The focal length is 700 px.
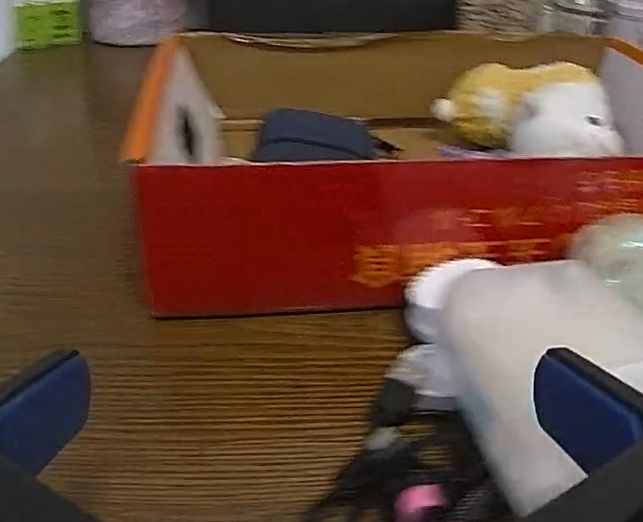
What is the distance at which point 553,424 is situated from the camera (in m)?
0.133

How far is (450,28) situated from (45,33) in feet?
1.499

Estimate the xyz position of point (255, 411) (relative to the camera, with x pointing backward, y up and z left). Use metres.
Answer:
(-0.256, -0.056, 0.024)

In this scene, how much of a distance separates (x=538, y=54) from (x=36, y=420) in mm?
467

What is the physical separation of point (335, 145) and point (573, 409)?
0.277m

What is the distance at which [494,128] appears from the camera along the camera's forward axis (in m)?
0.439

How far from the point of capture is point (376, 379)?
0.891 ft

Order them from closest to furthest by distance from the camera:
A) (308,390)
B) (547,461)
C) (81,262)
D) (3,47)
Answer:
(547,461) → (308,390) → (81,262) → (3,47)

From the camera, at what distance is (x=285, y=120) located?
1.333ft

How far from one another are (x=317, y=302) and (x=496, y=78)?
9.15 inches

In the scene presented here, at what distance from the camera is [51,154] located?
0.459 meters

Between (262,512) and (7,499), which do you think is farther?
(262,512)

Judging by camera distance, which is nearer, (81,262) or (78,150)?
(81,262)

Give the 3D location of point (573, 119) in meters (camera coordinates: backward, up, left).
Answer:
(-0.369, 0.078, -0.142)

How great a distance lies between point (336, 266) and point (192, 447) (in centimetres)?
9.8

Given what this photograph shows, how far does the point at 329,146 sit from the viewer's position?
381 mm

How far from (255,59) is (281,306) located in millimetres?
234

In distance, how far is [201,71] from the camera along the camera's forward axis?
46.8 cm

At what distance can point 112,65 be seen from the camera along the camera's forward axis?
64.6 centimetres

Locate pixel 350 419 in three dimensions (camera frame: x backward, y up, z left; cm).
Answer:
(-25.3, -5.9, -1.0)

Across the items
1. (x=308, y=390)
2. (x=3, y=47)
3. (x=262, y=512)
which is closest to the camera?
(x=262, y=512)

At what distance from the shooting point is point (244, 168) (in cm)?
26.1

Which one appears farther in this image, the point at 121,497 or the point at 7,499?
the point at 121,497
